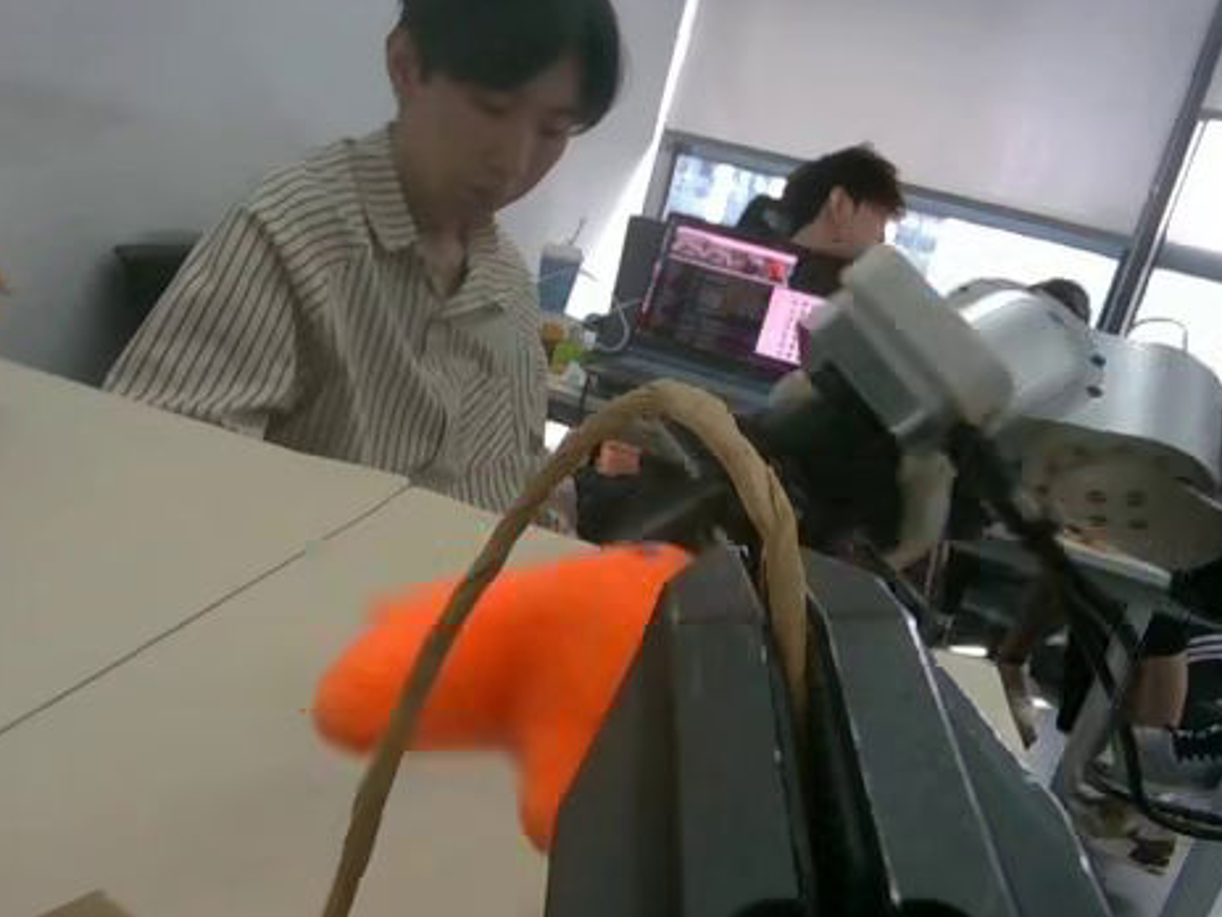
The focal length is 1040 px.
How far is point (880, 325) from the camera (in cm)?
27.1
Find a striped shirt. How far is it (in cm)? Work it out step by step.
Position in the image: (306, 333)
Edge pixels: (198, 245), (543, 352)
Size in pixels = √((543 - 198)² + (352 - 245)²) = 361 px
Physical size ≈ 35.2 cm
Distance = focal length · physical size / size in pixels = 1040 · 35.2 / 361 = 101.4 cm
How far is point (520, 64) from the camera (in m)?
0.880
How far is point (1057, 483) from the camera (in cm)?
34.0
